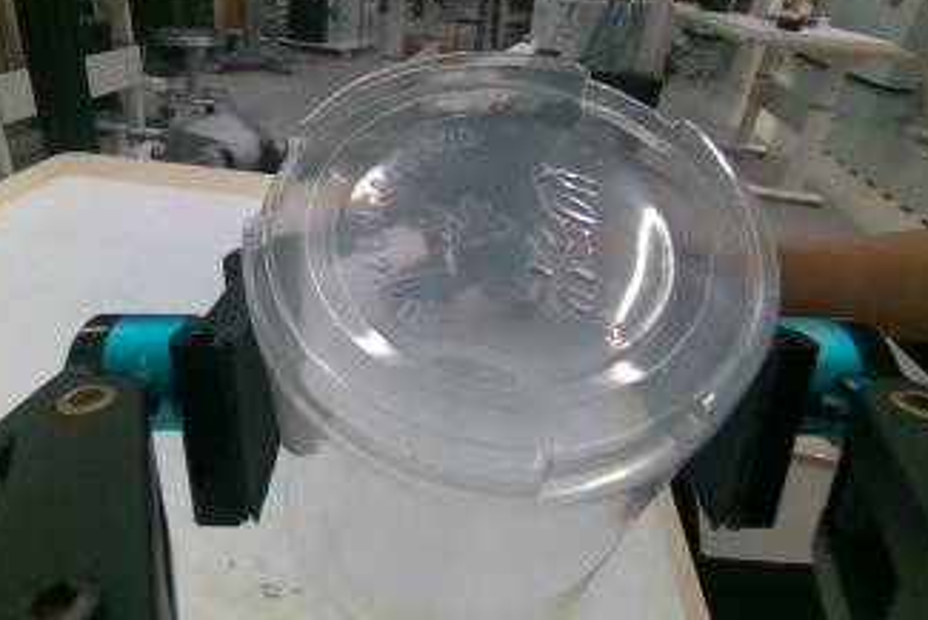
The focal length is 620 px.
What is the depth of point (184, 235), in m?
0.506
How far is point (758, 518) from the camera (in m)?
0.087
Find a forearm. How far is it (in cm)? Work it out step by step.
Pixel: (903, 284)
Opposite edges: (895, 232), (895, 335)
Apparent span = 335 - 232 = 103 px
True span ~ 6.1 cm
Depth = focal length * true span / apparent span = 620 * 6.1 / 103 = 36.7 cm
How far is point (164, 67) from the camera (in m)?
3.060
